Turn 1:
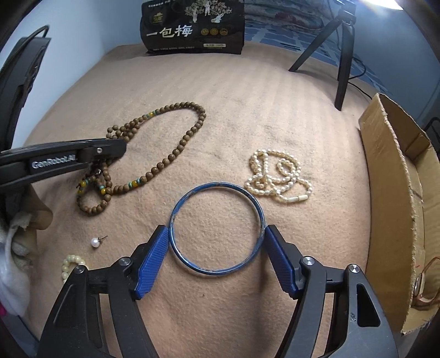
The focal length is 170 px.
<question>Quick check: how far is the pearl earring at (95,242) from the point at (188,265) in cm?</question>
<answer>~8.5cm</answer>
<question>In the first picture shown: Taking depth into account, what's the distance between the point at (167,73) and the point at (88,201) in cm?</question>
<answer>~23.8cm</answer>
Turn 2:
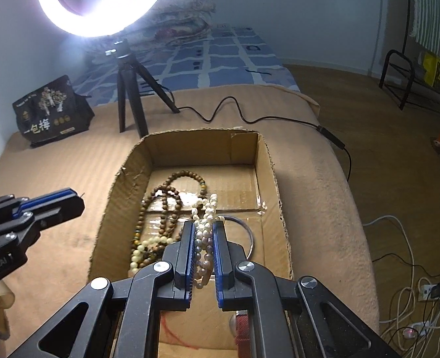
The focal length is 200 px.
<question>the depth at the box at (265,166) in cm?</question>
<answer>~23.5cm</answer>
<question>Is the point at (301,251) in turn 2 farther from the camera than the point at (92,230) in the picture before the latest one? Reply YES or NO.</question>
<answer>YES</answer>
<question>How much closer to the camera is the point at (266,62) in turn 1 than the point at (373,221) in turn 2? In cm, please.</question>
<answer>28.7cm</answer>
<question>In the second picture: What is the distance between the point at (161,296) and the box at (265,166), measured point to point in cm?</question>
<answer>~19.4cm</answer>
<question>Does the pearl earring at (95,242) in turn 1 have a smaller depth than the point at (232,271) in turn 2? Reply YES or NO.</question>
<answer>NO</answer>
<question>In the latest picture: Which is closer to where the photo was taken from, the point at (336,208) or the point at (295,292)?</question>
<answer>the point at (295,292)</answer>
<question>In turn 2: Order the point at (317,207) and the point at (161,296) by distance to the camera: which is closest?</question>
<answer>the point at (161,296)</answer>
